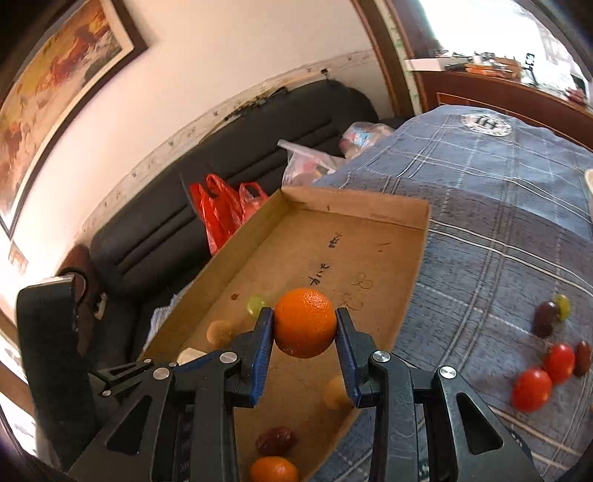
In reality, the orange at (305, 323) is 3.0 cm wide.
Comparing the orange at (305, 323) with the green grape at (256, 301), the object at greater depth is the green grape.
